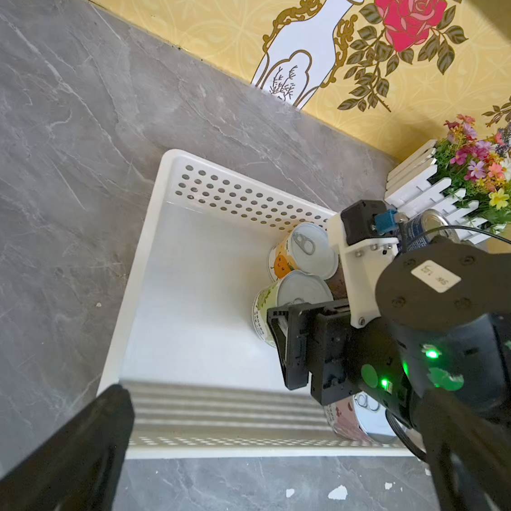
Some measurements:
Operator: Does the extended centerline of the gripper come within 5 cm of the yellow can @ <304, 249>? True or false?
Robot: false
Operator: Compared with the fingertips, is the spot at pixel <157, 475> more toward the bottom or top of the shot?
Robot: bottom
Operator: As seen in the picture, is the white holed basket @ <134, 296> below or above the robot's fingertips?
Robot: above
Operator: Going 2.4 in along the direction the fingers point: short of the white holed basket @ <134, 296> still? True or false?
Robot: true
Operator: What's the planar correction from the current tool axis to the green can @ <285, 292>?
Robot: right by 0.7 in, down by 4.8 in
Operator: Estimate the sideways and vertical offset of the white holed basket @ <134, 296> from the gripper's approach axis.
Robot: left by 4.3 in, down by 2.6 in
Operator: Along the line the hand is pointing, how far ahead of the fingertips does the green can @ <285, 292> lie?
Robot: 8.3 in
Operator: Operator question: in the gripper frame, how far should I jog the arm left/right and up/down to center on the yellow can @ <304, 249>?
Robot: right by 1.7 in, down by 4.2 in
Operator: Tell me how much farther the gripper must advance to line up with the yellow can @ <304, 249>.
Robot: 10.7 in
